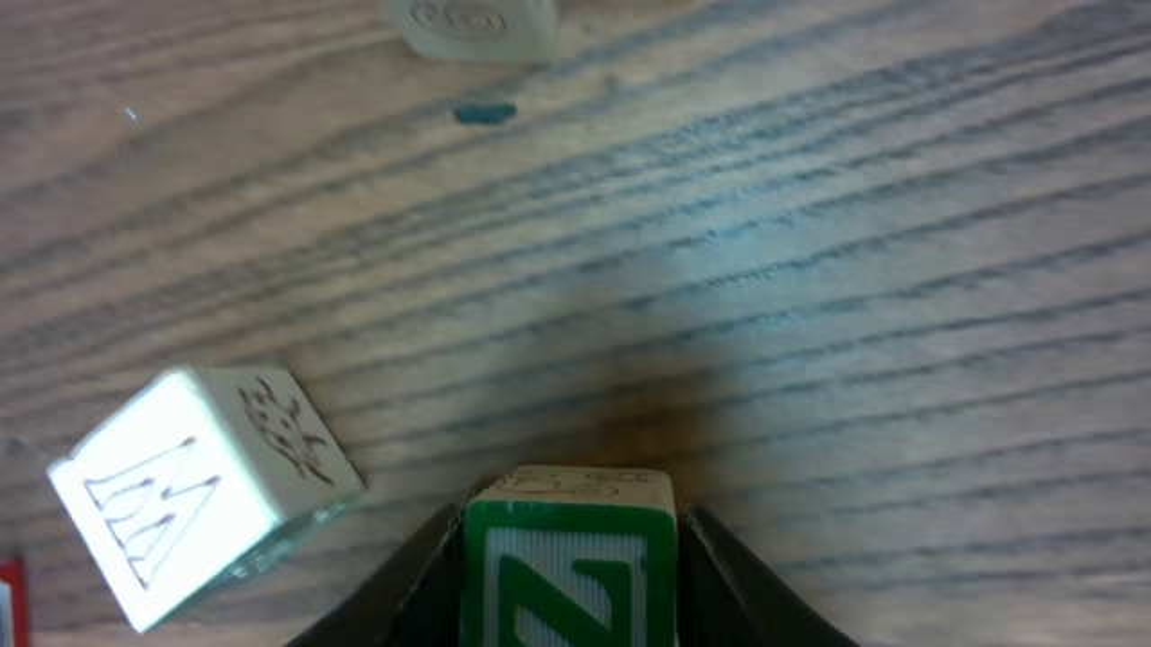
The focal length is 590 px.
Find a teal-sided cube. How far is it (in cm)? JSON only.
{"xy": [569, 527], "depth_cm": 8.0}
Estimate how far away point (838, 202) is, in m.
0.11
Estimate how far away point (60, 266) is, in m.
0.13
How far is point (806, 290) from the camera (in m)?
0.11
